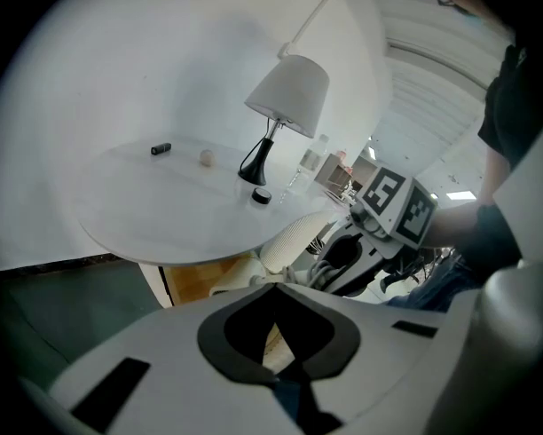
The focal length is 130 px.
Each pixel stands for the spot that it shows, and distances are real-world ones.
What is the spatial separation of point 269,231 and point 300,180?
280 millimetres

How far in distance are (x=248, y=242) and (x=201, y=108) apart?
0.608 m

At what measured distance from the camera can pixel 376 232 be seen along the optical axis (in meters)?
0.140

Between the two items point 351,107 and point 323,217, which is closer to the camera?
point 323,217

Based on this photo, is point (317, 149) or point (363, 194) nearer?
point (363, 194)

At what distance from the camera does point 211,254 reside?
0.533 ft

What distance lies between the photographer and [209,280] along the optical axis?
34.0cm

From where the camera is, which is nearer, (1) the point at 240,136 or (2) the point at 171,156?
(2) the point at 171,156

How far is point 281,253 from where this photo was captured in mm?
963

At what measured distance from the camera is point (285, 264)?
1051 mm

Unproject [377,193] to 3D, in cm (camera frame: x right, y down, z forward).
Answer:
(12.8, -3.0, 13.5)

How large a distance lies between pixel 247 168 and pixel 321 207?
325mm

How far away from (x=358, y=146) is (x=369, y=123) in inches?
14.02

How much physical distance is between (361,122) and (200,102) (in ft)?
5.667

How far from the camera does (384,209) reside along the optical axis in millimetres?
119

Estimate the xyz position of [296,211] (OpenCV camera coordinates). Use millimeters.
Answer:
(73, -17, 380)

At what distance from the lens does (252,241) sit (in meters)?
0.213

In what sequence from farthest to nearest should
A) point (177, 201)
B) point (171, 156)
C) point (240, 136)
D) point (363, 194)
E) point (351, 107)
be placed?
point (351, 107), point (240, 136), point (171, 156), point (177, 201), point (363, 194)

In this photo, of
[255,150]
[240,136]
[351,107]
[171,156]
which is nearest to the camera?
[171,156]

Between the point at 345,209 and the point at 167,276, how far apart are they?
85.5cm

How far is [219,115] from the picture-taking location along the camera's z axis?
19.82 inches

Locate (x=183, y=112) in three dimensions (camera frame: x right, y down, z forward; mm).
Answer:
(-358, -427, 401)

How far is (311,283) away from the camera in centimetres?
16.8
